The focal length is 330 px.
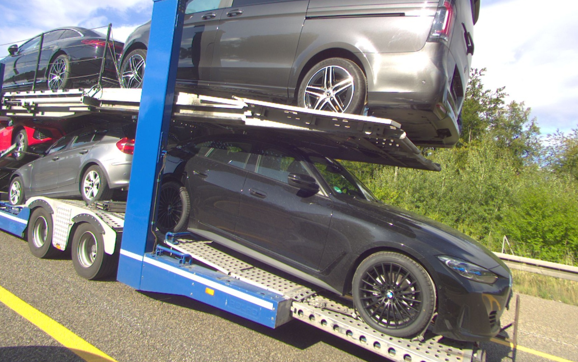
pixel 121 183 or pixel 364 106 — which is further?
pixel 121 183

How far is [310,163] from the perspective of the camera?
3.32m

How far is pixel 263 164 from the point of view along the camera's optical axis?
3772 mm

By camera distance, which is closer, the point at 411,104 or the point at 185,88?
the point at 411,104

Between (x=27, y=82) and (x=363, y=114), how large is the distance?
22.3 ft

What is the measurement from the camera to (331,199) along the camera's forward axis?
3.09 meters

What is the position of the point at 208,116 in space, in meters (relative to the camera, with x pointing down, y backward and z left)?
(-0.68, -3.73, 0.89)

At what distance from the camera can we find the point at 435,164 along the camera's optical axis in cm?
392

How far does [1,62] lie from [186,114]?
5.30 meters

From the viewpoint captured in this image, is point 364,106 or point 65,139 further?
point 65,139

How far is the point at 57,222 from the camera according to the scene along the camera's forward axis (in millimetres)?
4942

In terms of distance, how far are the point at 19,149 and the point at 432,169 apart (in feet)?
23.5

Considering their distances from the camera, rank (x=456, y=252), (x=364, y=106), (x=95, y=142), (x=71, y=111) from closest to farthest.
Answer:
1. (x=456, y=252)
2. (x=364, y=106)
3. (x=71, y=111)
4. (x=95, y=142)

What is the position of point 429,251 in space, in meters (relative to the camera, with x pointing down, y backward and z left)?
(0.53, -2.57, -1.10)

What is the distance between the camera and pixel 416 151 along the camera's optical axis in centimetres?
331

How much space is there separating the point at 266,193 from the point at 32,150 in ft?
18.6

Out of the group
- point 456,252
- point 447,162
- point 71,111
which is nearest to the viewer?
point 456,252

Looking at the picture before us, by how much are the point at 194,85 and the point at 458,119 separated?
2.98 meters

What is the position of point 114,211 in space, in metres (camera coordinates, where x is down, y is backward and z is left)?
(0.41, -4.65, 2.40)

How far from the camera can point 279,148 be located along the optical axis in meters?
3.69

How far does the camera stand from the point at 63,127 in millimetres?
6631

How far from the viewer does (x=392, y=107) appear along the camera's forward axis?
298cm

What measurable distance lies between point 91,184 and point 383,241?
4656 mm
